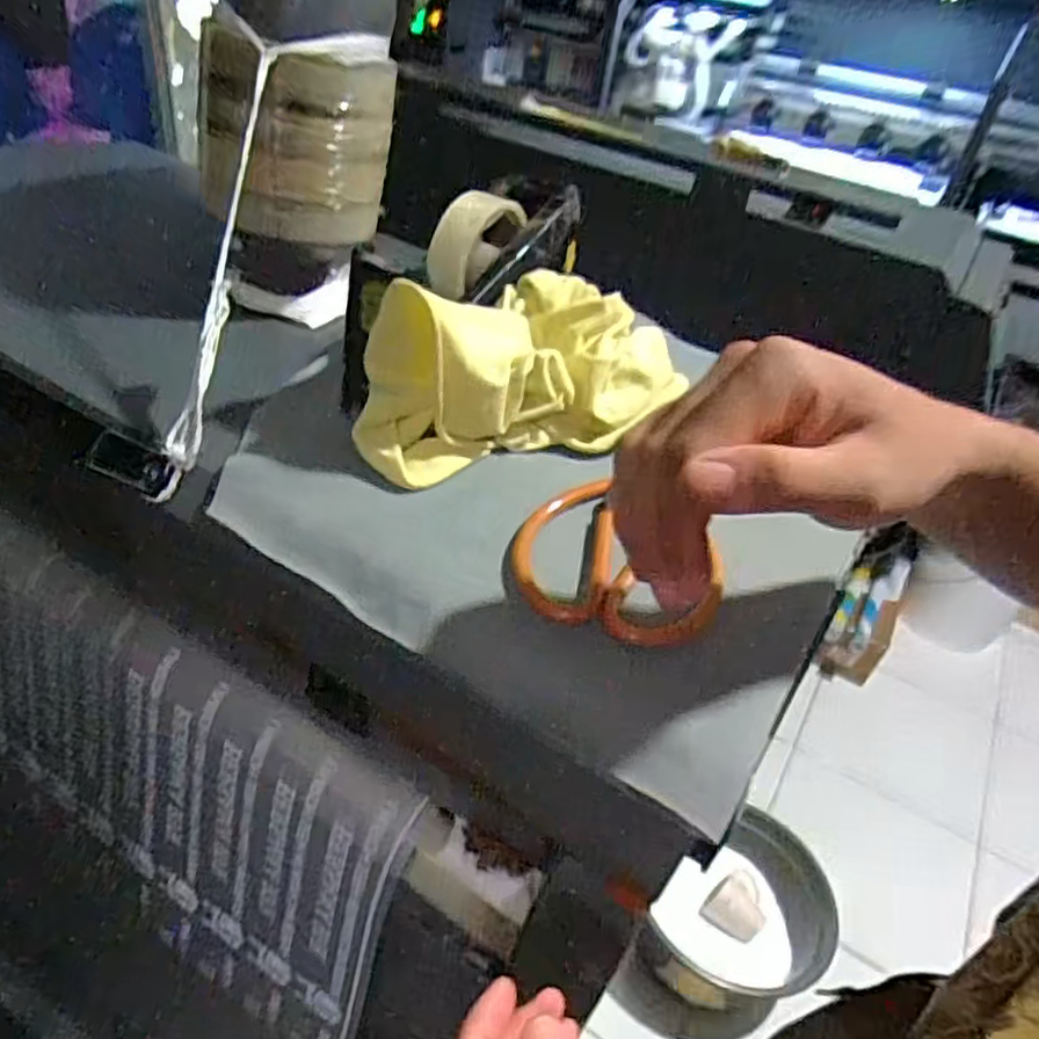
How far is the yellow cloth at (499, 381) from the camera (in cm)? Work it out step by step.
Edges: (352, 442), (687, 377)
Physical size: about 20.4 cm
Size in pixels = sqrt((687 - 352)^2 + (442 - 377)^2) = 341 px
Focal length: about 750 px
Distance = focal length * physical size / size in pixels = 750 * 20.4 / 341 = 44.9 cm
